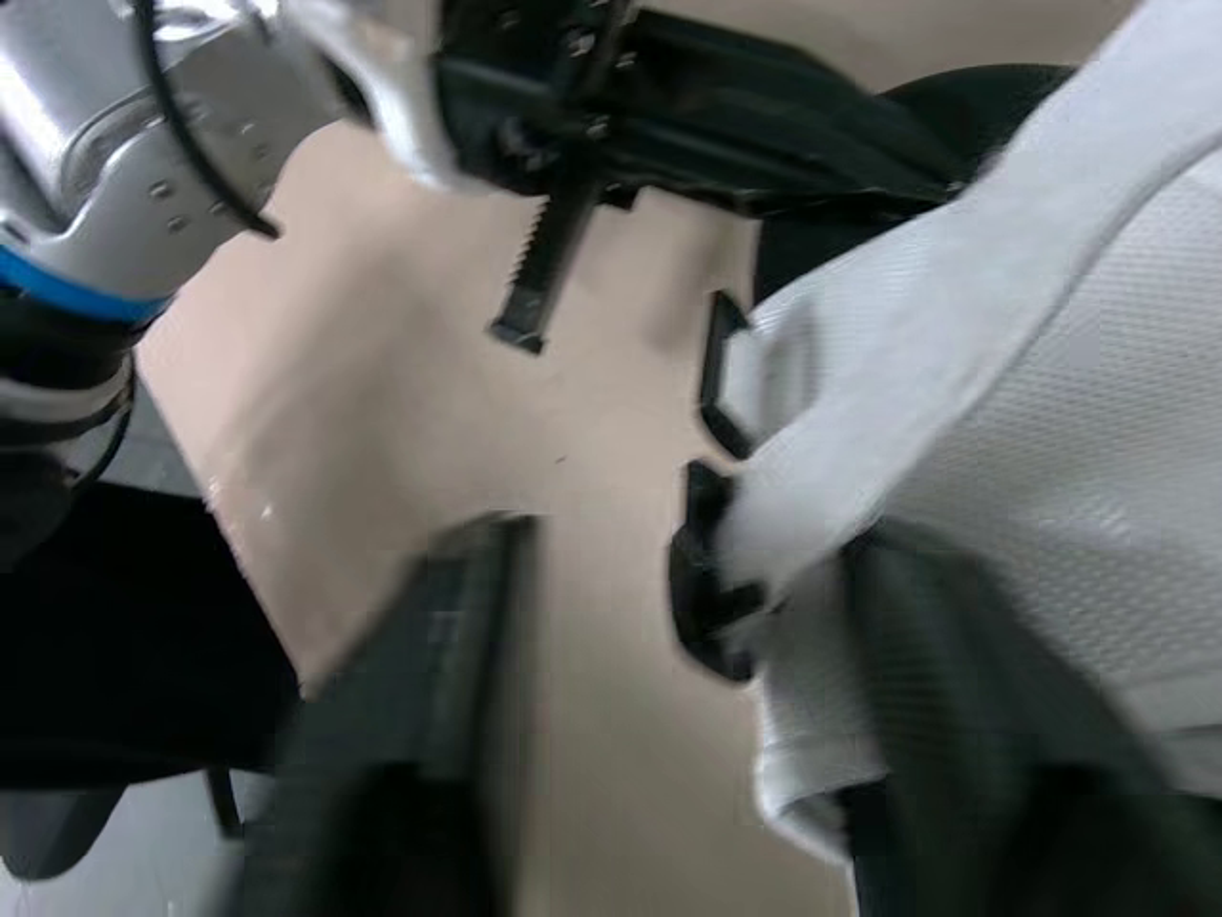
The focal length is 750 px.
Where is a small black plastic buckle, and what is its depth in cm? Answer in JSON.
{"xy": [701, 610], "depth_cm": 8.9}
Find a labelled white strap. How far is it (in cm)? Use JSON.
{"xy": [812, 362], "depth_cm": 14.0}
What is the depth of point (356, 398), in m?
0.28
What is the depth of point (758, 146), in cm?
14.4
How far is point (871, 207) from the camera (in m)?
0.14
